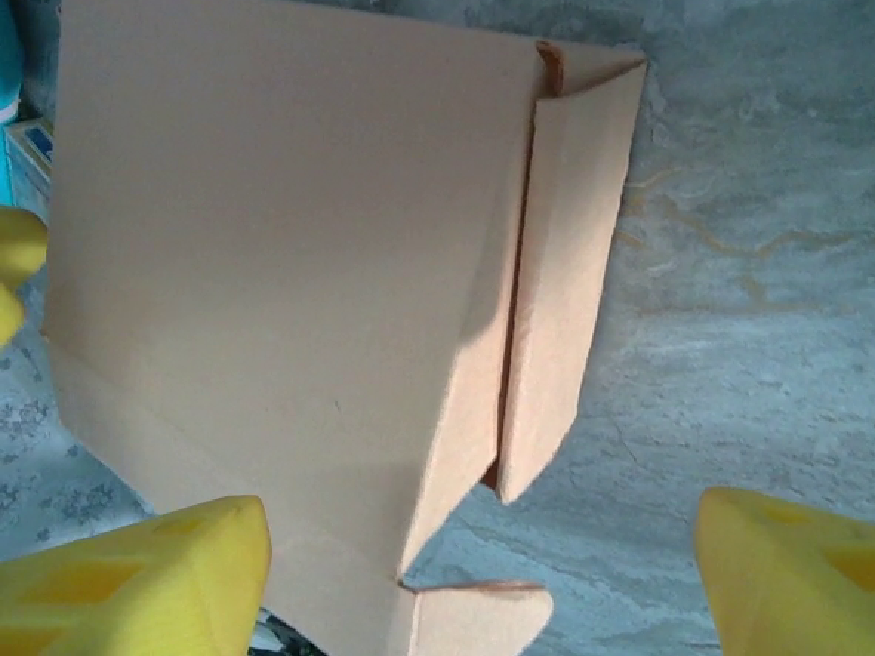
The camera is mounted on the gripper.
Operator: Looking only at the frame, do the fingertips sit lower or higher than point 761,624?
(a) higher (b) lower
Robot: (a) higher
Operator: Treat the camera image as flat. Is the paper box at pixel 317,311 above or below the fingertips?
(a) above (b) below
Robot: (a) above
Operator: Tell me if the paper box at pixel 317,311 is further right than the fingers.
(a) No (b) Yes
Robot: (a) No
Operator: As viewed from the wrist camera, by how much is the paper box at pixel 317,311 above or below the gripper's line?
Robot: up by 2.0 centimetres
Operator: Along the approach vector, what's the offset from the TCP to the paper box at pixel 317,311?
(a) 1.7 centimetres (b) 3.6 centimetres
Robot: (b) 3.6 centimetres
